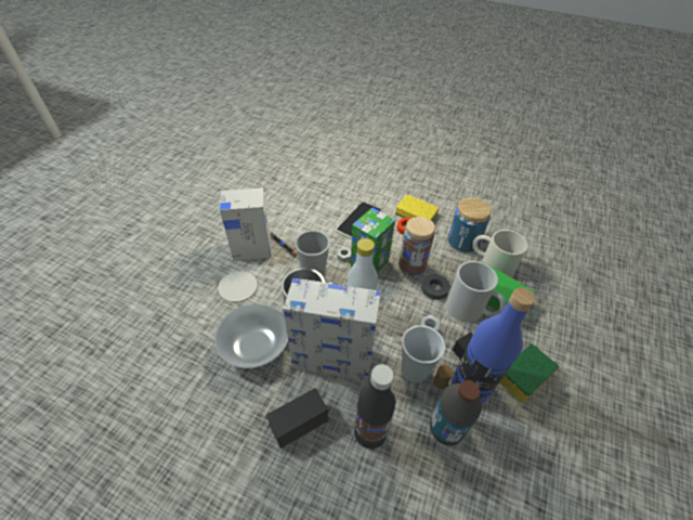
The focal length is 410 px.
Estimate how far the cup near x=313, y=246 lies from the mug near x=499, y=257 in the physical scene. -> 43.2 cm
how much behind the sponge near x=528, y=373 is the cup near x=313, y=246 -> 16.5 cm more distance.
So how far is the sponge near x=528, y=373 from the spot at x=478, y=372? -> Somewhere around 16.0 cm.
Does the spot at x=525, y=161 appear deeper in the image than the mug near x=499, y=257? -> yep
Determine the distance from the spot at x=387, y=230 to the spot at x=138, y=451. -> Approximately 63.4 cm.
The spot at x=101, y=169 — depth? -> Estimated at 123.2 cm.
What's the distance between the spot at x=523, y=249 and the spot at x=433, y=398? -> ~41.8 cm
